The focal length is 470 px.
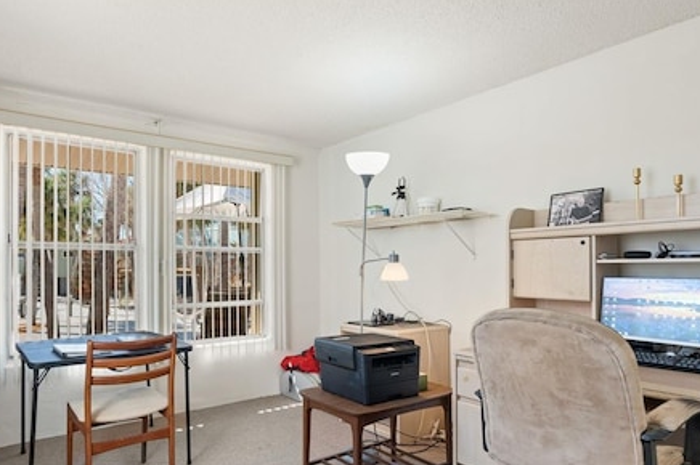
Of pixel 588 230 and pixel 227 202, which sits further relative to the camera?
pixel 227 202

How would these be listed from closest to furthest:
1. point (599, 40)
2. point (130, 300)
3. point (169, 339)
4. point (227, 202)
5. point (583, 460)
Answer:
point (583, 460) → point (169, 339) → point (599, 40) → point (130, 300) → point (227, 202)

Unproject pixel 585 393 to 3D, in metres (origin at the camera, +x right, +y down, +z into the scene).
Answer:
(0.72, 0.51, 1.55)

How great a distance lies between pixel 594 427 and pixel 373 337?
3.98ft

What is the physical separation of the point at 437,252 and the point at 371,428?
1472 mm

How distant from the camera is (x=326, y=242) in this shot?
4.87m

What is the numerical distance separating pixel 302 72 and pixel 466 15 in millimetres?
1057

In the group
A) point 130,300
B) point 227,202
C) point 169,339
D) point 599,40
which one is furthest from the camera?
point 227,202

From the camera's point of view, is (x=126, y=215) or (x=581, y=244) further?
(x=126, y=215)

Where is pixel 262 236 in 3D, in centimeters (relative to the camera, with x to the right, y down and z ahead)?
(-87, 5, 451)

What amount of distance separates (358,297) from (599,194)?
219 cm

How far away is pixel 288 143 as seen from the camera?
4.72 m

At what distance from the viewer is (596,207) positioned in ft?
9.59

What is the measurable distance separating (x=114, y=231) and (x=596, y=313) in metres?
3.29

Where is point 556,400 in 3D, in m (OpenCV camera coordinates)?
(0.67, 0.56, 1.61)

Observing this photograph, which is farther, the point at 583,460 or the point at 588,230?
the point at 588,230

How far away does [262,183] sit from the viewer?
458 cm

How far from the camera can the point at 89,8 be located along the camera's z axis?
7.32 feet

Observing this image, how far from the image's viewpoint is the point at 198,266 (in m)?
3.99

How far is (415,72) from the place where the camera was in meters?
3.24

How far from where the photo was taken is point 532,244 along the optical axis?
2.89 m

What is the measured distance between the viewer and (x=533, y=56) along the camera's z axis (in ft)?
10.2

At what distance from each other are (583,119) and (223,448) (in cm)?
309
